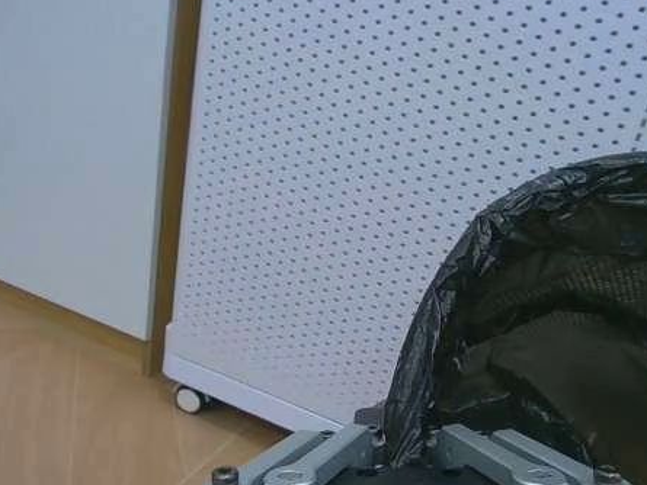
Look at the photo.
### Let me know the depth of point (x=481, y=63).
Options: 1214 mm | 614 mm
614 mm

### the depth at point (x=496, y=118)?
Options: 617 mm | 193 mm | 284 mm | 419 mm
617 mm

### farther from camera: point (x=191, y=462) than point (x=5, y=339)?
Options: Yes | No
No

